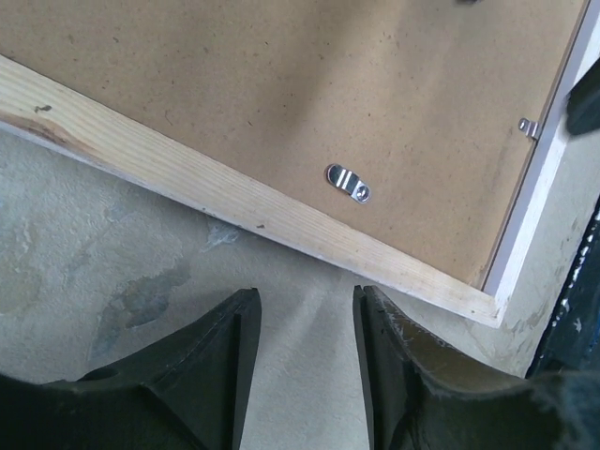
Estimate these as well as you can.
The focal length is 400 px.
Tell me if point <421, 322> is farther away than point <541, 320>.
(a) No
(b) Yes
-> a
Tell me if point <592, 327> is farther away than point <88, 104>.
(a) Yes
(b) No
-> a
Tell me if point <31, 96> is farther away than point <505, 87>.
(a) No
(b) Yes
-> a
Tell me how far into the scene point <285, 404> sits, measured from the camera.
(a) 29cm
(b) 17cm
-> b
